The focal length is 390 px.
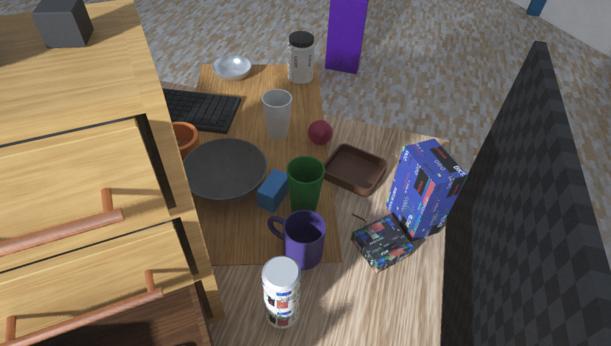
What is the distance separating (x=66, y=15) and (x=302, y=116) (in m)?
0.665

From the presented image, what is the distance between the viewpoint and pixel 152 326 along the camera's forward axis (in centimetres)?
57.4

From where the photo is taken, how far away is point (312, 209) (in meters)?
0.720

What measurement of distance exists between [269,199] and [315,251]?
5.66 inches

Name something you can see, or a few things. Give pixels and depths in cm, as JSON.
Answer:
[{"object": "ball", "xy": [320, 132], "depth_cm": 84.2}, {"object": "jar", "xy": [300, 57], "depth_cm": 97.8}, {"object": "block", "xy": [63, 23], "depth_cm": 31.8}, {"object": "mug", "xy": [303, 233], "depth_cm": 70.3}]

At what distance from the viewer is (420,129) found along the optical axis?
217.6cm

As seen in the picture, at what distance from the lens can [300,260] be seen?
0.646m

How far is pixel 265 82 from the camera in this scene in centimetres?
104.5

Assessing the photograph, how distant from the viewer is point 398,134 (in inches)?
36.38

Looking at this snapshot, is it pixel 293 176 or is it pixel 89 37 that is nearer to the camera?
pixel 89 37

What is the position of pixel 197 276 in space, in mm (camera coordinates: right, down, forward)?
(-137, 131, 494)

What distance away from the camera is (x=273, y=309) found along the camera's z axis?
0.552m

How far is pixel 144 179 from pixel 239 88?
2.380ft

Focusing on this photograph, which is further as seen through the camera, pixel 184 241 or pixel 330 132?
pixel 330 132

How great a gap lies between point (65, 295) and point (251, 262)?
31.9 cm

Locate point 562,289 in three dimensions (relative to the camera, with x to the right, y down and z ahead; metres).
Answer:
(0.288, 0.131, 0.437)

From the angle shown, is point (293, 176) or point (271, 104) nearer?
point (293, 176)

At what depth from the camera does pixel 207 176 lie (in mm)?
800
